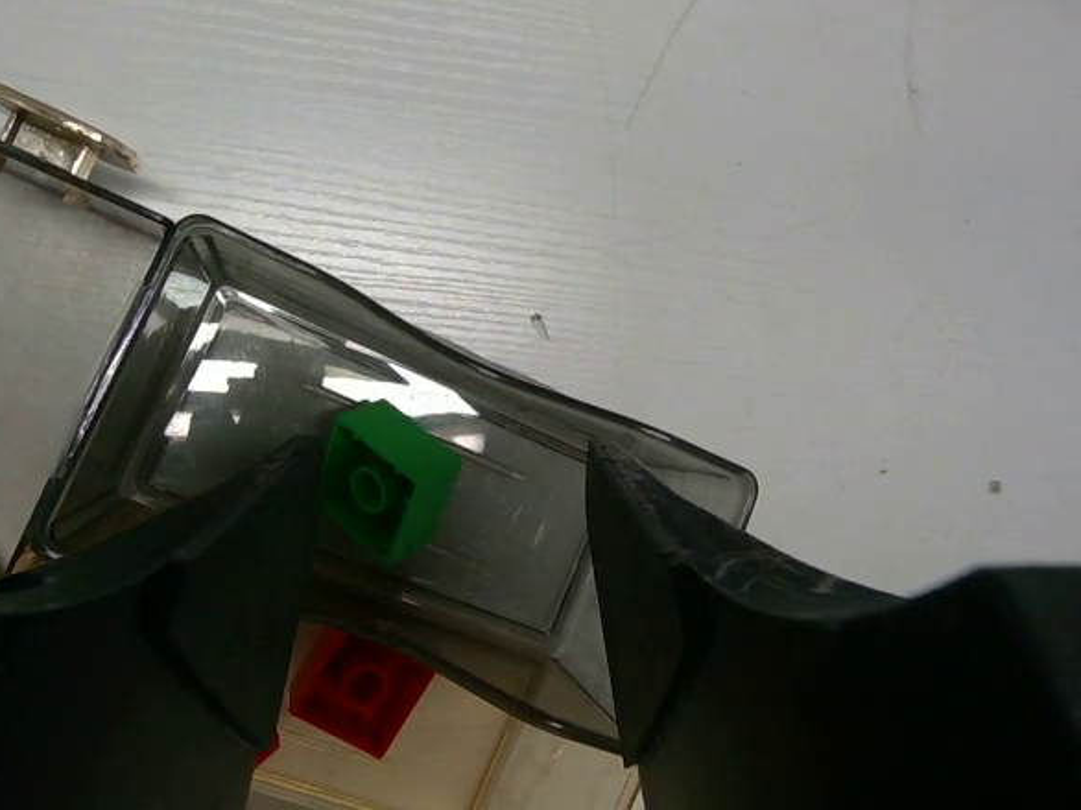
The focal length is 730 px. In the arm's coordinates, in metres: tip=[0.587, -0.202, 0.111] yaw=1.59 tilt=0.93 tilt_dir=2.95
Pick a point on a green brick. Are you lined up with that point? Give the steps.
Green brick: pixel (386, 478)
Spot straight below the gripper: (409, 438)
Offset right in the picture ≈ -0.007 m
Offset up in the picture ≈ -0.010 m
Picture right, in the arm's axes = (cos(yaw), sin(yaw)) = (cos(1.59), sin(1.59)) = (-0.019, 1.000)
Picture up, in the arm's axes = (-sin(yaw), cos(yaw)) = (-1.000, -0.019)
Move = offset right · picture right + offset up · picture up = -0.007 · (-0.019, 1.000) + (-0.010) · (-1.000, -0.019) = (0.010, -0.007) m
Target = tip + move = (0.587, -0.202) + (0.010, -0.007) = (0.597, -0.209) m
Length of the move = √(0.010² + (-0.007)²) = 0.012 m
Lined up (within 0.02 m)? 0.012 < 0.02, so yes
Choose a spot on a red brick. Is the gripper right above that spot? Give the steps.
Red brick: pixel (362, 690)
Spot straight below the gripper: (409, 438)
Offset right in the picture ≈ -0.010 m
Offset up in the picture ≈ -0.077 m
Picture right, in the arm's axes = (cos(yaw), sin(yaw)) = (cos(1.59), sin(1.59)) = (-0.019, 1.000)
Picture up, in the arm's axes = (-sin(yaw), cos(yaw)) = (-1.000, -0.019)
Move = offset right · picture right + offset up · picture up = -0.010 · (-0.019, 1.000) + (-0.077) · (-1.000, -0.019) = (0.077, -0.009) m
Target = tip + move = (0.587, -0.202) + (0.077, -0.009) = (0.664, -0.211) m
Length of the move = √(0.077² + (-0.009)²) = 0.078 m
Lined up (within 0.02 m)? 0.078 ≥ 0.02, so no
